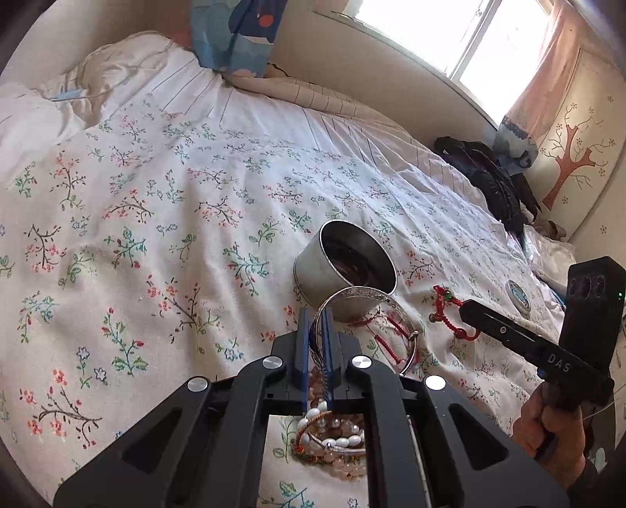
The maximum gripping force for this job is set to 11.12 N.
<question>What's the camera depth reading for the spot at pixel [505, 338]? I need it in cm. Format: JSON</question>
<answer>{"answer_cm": 12.7}</answer>
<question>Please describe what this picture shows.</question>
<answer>A black gripper holds a bangle above a bed with a patterned cover, where a metal container and several pieces of jewellery lie, while a hand grips a second black device at the right.</answer>
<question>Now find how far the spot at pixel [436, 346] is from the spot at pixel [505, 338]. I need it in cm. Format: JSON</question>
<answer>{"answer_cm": 12.2}</answer>
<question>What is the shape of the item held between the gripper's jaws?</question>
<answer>A round ring</answer>
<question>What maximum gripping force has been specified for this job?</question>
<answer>11.12 N</answer>
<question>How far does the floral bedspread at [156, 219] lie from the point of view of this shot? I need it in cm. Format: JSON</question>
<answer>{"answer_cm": 21.4}</answer>
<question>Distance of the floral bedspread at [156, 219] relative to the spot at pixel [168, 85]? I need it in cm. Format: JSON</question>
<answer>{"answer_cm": 43.8}</answer>
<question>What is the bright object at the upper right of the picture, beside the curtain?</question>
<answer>It is a window with daylight coming through it.</answer>
